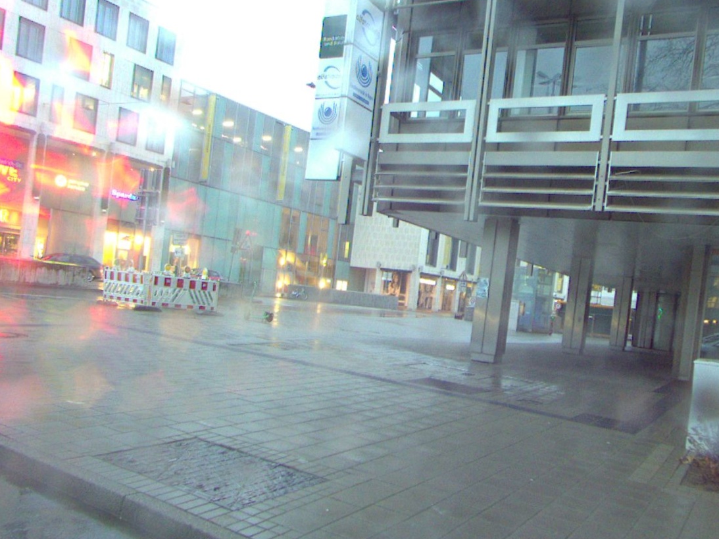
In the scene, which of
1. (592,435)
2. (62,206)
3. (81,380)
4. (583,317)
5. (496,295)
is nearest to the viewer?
(592,435)

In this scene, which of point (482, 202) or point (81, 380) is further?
point (482, 202)

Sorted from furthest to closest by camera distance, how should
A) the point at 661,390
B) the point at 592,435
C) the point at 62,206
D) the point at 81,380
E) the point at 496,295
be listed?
1. the point at 62,206
2. the point at 496,295
3. the point at 661,390
4. the point at 81,380
5. the point at 592,435

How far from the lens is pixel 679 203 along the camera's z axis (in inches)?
460

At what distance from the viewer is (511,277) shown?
1418 cm

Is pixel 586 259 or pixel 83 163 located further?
pixel 83 163

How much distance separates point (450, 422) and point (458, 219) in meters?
8.40

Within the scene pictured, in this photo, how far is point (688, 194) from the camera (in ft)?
35.2

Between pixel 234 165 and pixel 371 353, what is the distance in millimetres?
54189

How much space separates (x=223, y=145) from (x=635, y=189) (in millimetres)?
55909

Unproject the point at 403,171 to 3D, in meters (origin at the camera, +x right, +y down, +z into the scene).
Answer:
(1.04, -2.15, 15.00)

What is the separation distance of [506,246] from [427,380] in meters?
4.48

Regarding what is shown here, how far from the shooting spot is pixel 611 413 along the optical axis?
30.0 ft

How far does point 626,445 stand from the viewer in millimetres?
6945

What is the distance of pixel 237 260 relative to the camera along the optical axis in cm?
2257

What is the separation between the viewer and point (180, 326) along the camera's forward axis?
20361 millimetres

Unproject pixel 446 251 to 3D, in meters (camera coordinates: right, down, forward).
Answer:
(10.82, -2.13, 78.94)

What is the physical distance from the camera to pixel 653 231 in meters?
12.7

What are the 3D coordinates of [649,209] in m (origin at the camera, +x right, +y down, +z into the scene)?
(5.07, -1.01, 11.00)

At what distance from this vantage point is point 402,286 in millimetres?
79639

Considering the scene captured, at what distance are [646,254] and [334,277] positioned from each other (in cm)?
6239

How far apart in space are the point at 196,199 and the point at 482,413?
14657 mm

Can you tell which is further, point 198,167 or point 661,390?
point 198,167
